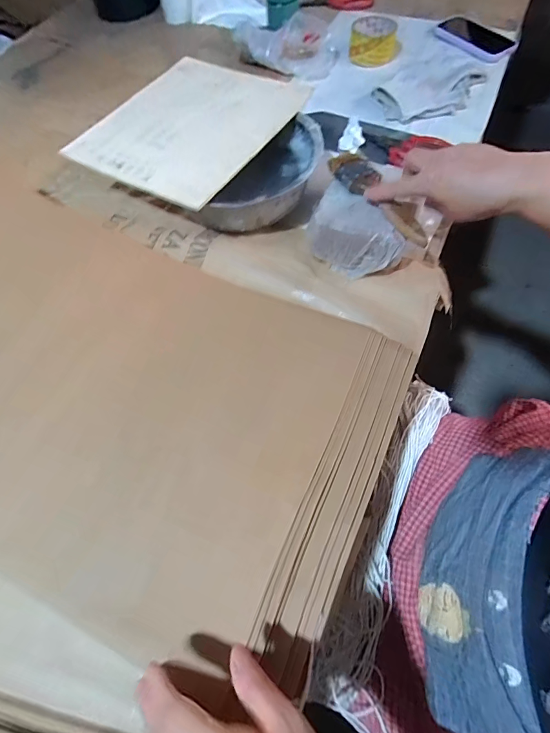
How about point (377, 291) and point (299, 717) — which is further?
point (377, 291)

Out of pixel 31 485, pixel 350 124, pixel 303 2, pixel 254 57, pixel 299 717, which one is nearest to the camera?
pixel 299 717

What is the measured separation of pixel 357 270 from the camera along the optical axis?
18.16 inches

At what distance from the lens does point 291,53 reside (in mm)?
714

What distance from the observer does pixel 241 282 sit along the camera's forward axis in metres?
0.465

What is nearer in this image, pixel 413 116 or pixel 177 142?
pixel 177 142

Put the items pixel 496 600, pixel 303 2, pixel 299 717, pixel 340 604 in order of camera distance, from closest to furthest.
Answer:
pixel 299 717, pixel 496 600, pixel 340 604, pixel 303 2

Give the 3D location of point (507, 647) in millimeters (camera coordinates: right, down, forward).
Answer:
(164, 199, 260)

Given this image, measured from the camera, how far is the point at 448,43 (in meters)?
0.735

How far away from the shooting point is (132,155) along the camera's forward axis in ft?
1.624

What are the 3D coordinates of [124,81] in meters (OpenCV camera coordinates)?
(-0.333, -0.632, 0.817)

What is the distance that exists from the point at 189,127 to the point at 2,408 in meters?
0.435

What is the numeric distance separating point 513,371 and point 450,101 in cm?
78.9

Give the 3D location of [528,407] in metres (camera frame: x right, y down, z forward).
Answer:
(0.320, 0.052, 0.465)

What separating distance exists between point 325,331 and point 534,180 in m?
0.233

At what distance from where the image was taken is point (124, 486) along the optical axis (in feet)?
1.278

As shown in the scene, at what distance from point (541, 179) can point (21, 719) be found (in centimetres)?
60.7

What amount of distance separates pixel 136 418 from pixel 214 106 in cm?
45.6

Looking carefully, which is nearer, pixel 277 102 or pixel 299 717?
pixel 299 717

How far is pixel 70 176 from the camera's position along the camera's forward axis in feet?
1.941

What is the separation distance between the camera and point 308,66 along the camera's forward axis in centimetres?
71.8

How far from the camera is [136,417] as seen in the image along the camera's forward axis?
0.441 metres

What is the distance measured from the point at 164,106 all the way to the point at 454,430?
0.623 metres
